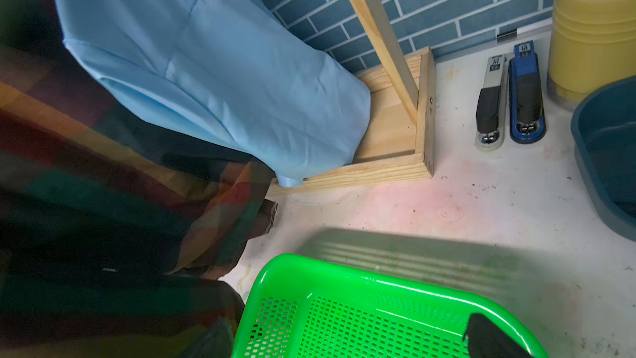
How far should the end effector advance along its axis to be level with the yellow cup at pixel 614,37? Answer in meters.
around 0.205 m
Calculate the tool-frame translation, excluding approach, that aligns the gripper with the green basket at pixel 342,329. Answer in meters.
0.005 m to the left; 0.262 m down
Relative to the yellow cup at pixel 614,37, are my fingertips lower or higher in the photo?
lower
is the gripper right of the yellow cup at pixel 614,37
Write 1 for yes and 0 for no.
0
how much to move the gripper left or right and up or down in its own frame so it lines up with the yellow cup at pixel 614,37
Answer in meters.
0.257 m to the right; 0.107 m up
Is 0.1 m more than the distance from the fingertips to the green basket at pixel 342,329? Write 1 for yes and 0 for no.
0
